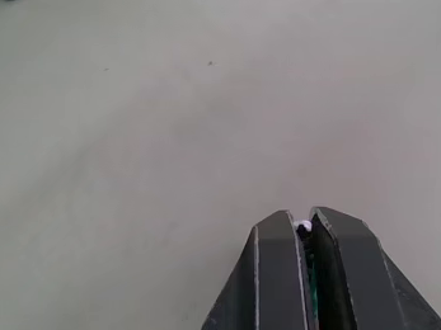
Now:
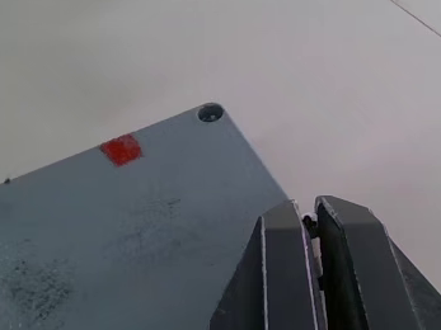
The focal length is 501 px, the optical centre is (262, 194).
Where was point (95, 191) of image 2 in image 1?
out of view
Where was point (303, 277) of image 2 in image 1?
on the gripper
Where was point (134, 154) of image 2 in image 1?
out of view
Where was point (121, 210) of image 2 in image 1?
out of view
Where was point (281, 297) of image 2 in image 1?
on the gripper
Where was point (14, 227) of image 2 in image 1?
out of view
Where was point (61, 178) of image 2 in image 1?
out of view
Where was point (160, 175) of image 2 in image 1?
out of view
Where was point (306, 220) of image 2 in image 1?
on the gripper
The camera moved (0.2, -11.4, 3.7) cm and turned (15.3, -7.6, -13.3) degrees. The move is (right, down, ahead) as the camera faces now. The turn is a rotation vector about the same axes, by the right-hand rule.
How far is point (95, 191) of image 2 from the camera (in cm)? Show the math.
Same point in image 1: out of view, so can't triangulate
Depth: about 13.4 cm
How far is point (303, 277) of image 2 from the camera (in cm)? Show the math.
Same point in image 1: it moves with the camera, so can't triangulate
Depth: about 7.1 cm
